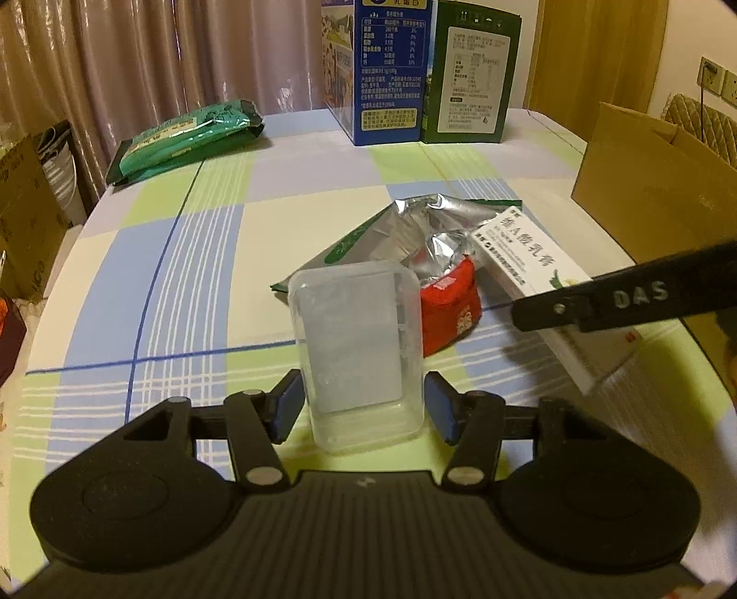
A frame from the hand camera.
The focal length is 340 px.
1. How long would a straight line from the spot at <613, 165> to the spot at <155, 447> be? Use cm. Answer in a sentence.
It comes to 40.7 cm.
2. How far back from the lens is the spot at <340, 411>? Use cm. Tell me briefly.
Depth: 14.3 cm.
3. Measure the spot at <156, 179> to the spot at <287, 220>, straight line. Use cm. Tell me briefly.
22.0 cm
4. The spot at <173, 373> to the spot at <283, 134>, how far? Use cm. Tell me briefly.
37.1 cm or so.
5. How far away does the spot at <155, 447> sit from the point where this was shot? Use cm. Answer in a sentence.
It's roughly 6.1 cm from the lens.
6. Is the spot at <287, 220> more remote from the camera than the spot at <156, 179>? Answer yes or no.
No
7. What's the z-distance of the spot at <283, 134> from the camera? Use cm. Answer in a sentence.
It's about 44.0 cm away.
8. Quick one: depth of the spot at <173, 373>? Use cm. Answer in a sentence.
That's 19.2 cm.
